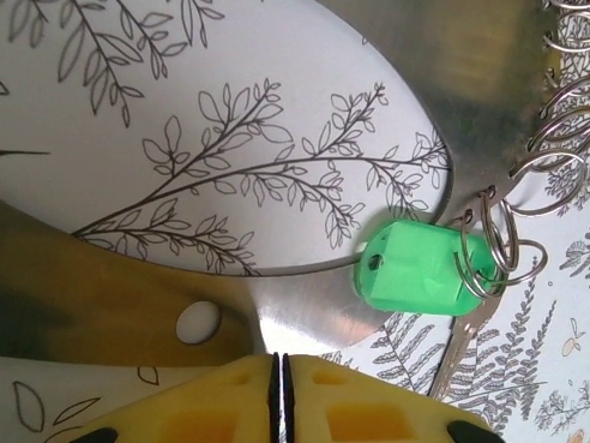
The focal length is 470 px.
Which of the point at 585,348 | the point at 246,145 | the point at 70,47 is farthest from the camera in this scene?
the point at 585,348

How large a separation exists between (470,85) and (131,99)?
8.1cm

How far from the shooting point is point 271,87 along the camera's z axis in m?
0.08

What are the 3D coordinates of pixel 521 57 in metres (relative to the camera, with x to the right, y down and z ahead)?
(0.058, -0.042, 0.121)

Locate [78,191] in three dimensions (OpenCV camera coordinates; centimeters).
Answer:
(-3.3, -0.5, 6.9)

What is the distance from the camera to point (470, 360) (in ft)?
0.49

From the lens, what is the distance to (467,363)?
0.15 meters

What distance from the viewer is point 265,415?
0.223ft

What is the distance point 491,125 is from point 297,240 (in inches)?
2.47

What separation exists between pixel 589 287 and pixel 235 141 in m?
0.17

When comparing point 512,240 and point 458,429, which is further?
point 512,240

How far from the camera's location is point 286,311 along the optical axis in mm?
99

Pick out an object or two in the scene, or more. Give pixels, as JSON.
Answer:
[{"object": "keyring", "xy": [422, 268]}]

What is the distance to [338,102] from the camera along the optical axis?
92 millimetres

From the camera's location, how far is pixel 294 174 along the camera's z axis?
0.09 metres

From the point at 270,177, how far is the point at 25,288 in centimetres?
4.5

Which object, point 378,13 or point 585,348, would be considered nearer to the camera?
point 378,13

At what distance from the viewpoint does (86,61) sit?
0.07m
